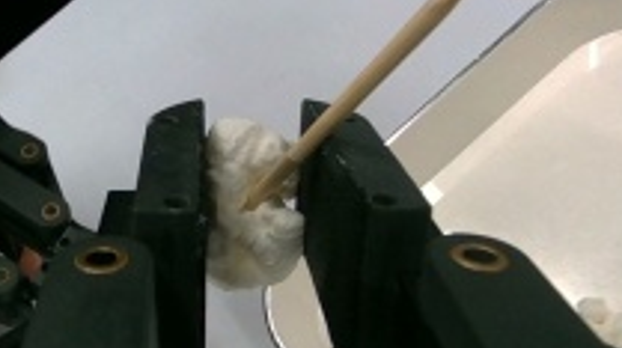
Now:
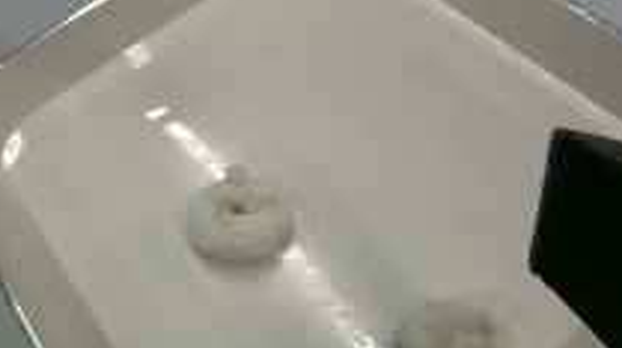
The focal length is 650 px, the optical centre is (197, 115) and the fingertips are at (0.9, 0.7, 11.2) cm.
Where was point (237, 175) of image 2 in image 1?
[593, 309]
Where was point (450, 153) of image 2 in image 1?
out of view
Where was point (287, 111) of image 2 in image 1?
out of view
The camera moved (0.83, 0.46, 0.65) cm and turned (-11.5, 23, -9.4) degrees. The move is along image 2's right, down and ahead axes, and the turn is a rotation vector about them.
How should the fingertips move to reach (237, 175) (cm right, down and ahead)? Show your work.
In image 1: (593, 309)
Lens distortion: small, but the shift is too small to rely on once the turn is undone
Depth by eye ≈ 15.5 cm
Right of the camera = (x − centre x) × depth / focal length = (237 − 197) × 15.5 / 650 = 1.0 cm
Down from the camera = (y − centre y) × depth / focal length = (175 − 115) × 15.5 / 650 = 1.4 cm
Offset = (right, down, depth) − fingertips = (1.0, 1.4, 15.5) − (0.9, 0.7, 11.2) = (0.1, 0.7, 4.3) cm
Between the fingers? no
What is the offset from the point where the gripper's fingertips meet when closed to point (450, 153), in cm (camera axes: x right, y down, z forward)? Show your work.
In image 1: out of view, so can't triangulate
Depth by eye ≈ 16.1 cm
Right of the camera = (x − centre x) × depth / focal length = (450 − 197) × 16.1 / 650 = 6.3 cm
Down from the camera = (y − centre y) × depth / focal length = (153 − 115) × 16.1 / 650 = 0.9 cm
Offset = (right, down, depth) − fingertips = (6.3, 0.9, 16.1) − (0.9, 0.7, 11.2) = (5.4, 0.2, 4.9) cm
Between the fingers? no
